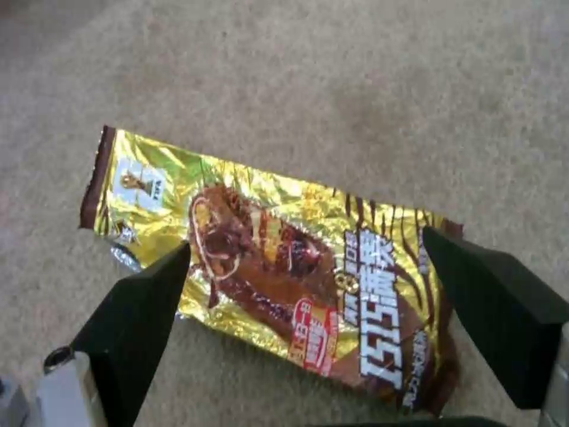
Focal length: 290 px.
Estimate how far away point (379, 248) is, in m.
0.144
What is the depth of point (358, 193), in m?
0.174
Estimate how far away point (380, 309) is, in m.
0.132
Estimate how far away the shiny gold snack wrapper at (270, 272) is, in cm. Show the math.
Physical size ≈ 20.1 cm
Edges: (80, 222), (448, 320)
Size in pixels = sqrt((448 - 80)^2 + (320 - 222)^2) = 381 px
Depth = focal length * physical size / size in pixels = 290 * 20.1 / 381 = 15.3 cm
